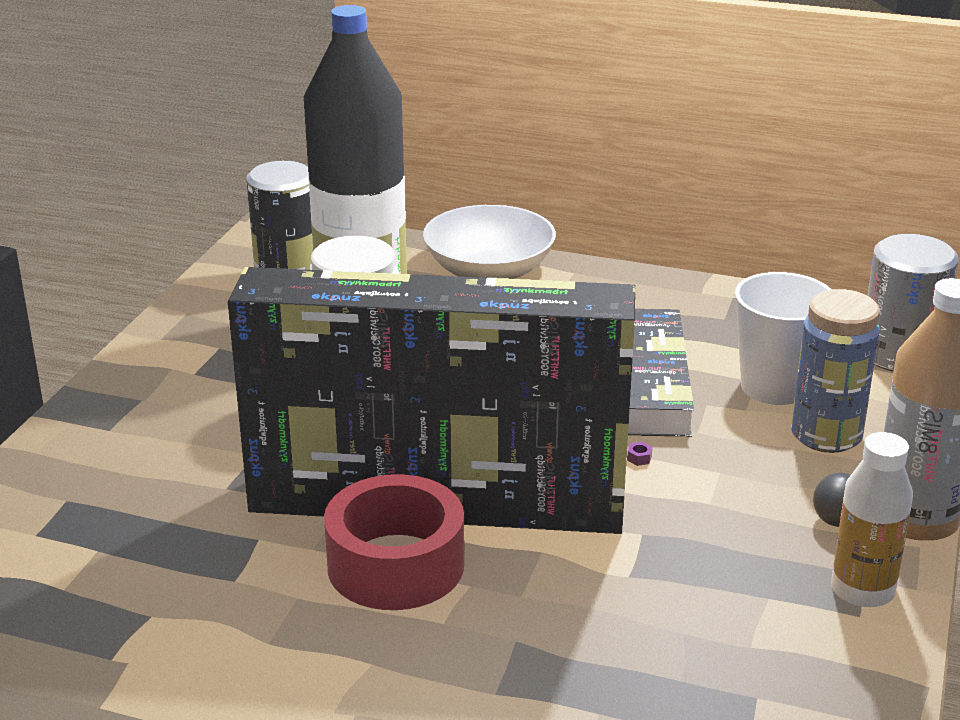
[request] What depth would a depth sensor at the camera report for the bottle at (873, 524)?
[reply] 3.6 ft
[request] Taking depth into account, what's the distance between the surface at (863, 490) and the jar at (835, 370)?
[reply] 0.6 ft
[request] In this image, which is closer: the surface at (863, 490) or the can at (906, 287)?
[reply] the surface at (863, 490)
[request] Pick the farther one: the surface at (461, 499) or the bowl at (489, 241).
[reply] the bowl at (489, 241)
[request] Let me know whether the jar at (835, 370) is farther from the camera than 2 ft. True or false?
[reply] true
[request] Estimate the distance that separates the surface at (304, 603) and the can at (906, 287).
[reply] 2.0 ft
